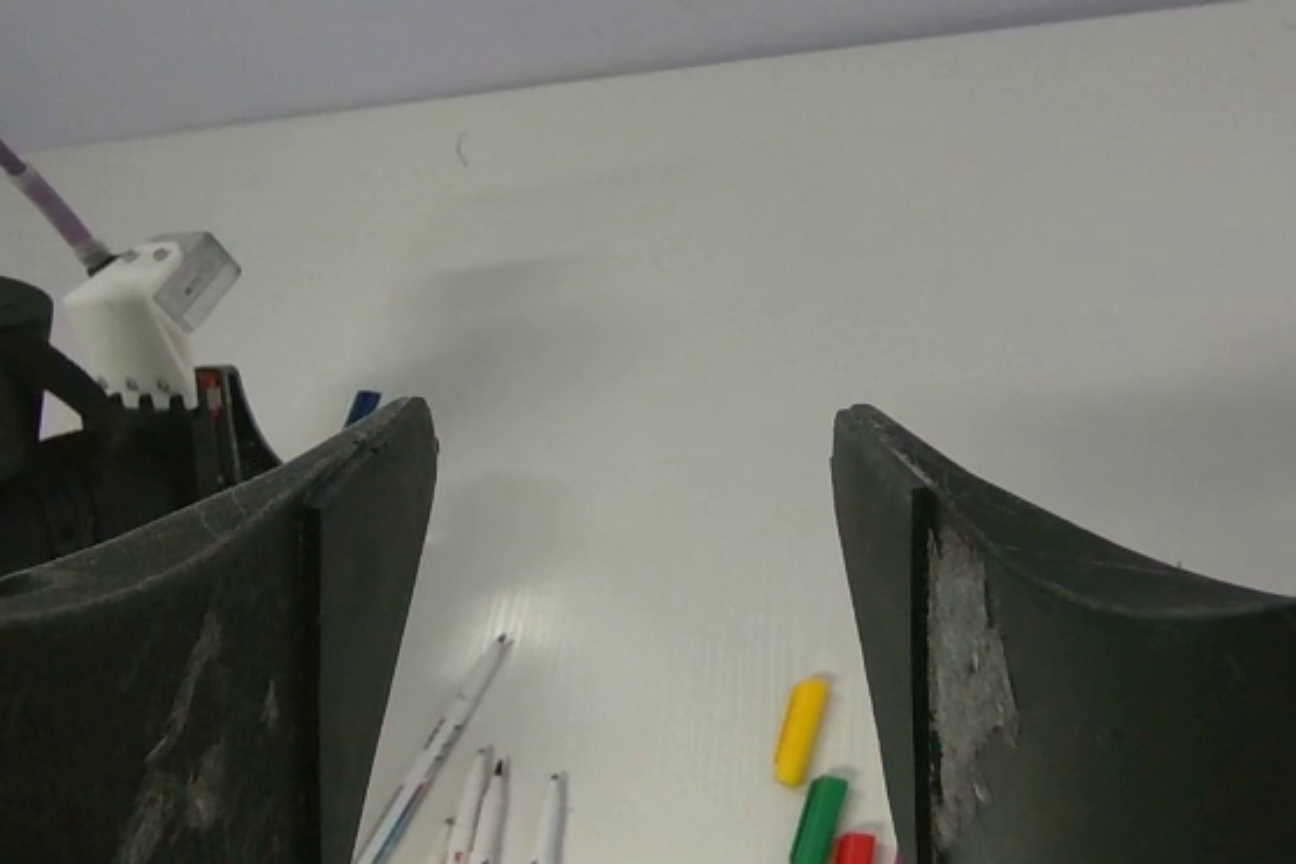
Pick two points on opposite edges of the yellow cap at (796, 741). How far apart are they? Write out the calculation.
Physical size ~ 4.1 cm
Opposite edges: (786, 783), (812, 679)
Size in pixels = sqrt((812 - 786)**2 + (783 - 679)**2) = 107 px
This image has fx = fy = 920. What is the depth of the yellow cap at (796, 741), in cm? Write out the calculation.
Distance = focal length * physical size / size in pixels = 920 * 4.1 / 107 = 35.3 cm
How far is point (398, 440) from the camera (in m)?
0.13
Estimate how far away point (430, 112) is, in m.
0.68
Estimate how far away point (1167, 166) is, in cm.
49.0
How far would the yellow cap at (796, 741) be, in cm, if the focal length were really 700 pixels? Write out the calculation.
Distance = focal length * physical size / size in pixels = 700 * 4.1 / 107 = 26.8 cm
